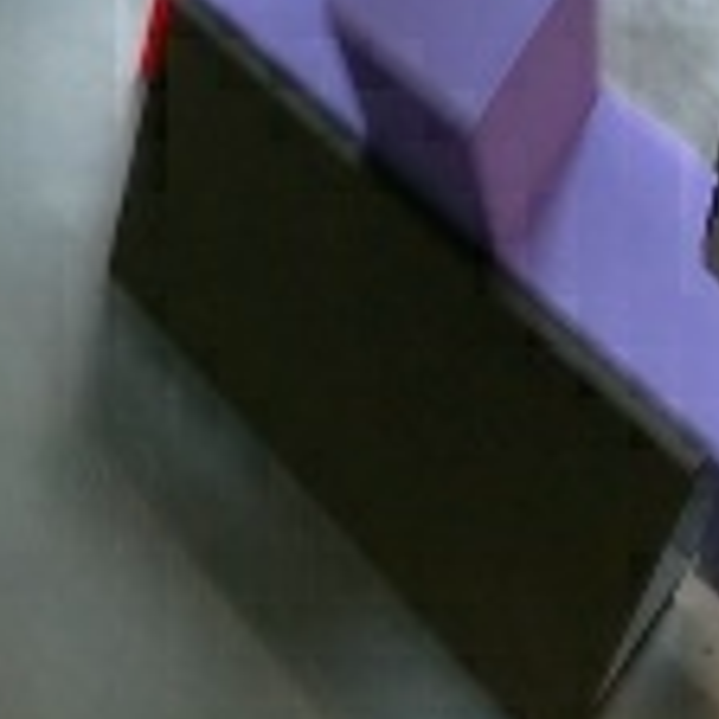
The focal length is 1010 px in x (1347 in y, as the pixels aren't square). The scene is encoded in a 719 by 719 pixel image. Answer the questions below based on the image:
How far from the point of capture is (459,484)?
17.4 cm

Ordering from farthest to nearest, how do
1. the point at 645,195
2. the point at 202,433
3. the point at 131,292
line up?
the point at 131,292 > the point at 202,433 > the point at 645,195

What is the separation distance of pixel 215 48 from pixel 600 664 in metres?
0.11

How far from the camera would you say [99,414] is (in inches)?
7.43

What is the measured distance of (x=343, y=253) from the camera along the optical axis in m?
0.18

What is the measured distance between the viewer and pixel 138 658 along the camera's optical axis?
157 mm

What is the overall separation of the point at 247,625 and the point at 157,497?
25 mm

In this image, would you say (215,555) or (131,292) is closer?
(215,555)

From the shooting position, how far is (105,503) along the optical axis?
0.574 feet

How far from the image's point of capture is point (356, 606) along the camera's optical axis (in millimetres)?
180

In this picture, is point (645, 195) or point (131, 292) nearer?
point (645, 195)

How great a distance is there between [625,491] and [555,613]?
21mm

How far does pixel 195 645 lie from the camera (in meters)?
0.16

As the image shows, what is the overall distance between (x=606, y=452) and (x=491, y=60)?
0.166 feet

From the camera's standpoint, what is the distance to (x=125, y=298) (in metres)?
0.22

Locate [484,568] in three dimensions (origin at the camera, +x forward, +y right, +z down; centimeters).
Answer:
(17.4, 2.2, 2.6)

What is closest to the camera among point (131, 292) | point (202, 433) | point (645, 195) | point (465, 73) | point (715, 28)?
point (465, 73)

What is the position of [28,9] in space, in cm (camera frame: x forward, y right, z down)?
(29.1, -9.5, -7.6)

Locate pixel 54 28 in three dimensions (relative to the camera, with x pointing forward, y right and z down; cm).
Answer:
(28.8, -8.6, -7.1)

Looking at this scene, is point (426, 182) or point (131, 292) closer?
point (426, 182)

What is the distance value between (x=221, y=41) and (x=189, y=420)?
5.4 centimetres

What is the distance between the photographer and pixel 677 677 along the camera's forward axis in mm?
200
